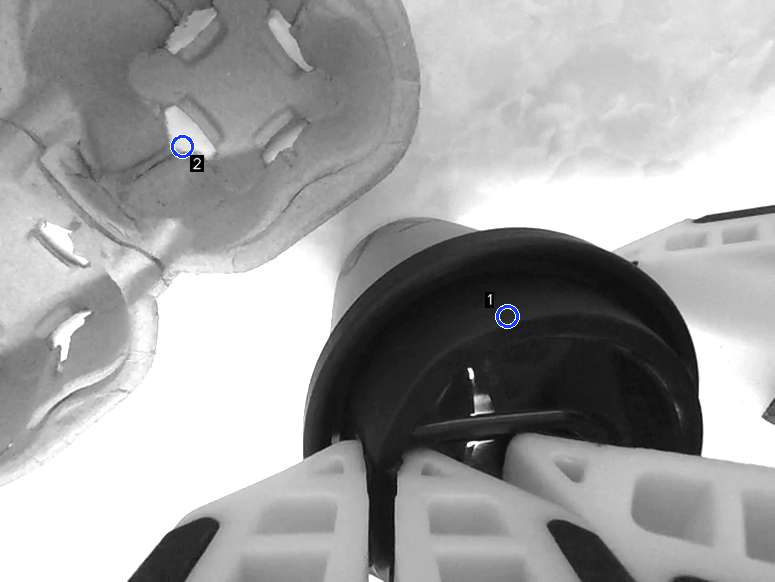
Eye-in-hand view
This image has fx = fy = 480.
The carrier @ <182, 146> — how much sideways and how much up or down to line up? left by 7.5 cm, then up by 4.4 cm
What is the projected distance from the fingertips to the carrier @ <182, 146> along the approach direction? 11.2 cm
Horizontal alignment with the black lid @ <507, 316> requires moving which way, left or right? right
